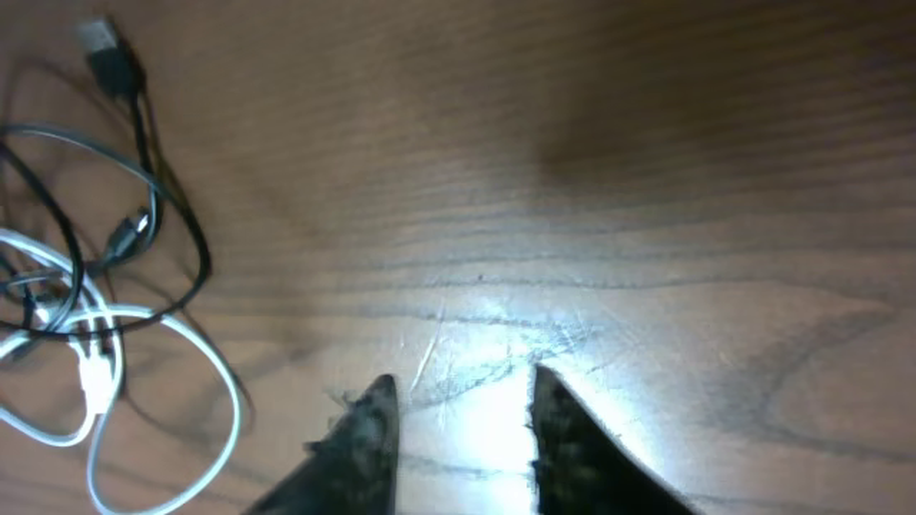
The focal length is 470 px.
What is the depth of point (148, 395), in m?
0.223
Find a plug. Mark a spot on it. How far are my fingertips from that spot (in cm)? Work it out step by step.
Where the fingertips would meet: at (452, 426), depth ~ 9.5 cm
Plug: at (112, 62), depth ~ 18.5 cm
Forward = object depth - fingertip depth = 18.5 - 9.5 = 9.0 cm
Right of the fingertips ~ -13.7 cm
Down from the fingertips ~ -11.3 cm
Distance = sqrt(forward**2 + right**2 + down**2) = sqrt(9.0**2 + (-13.7)**2 + (-11.3)**2) = 19.9 cm
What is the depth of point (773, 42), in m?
0.131
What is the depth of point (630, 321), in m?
0.156
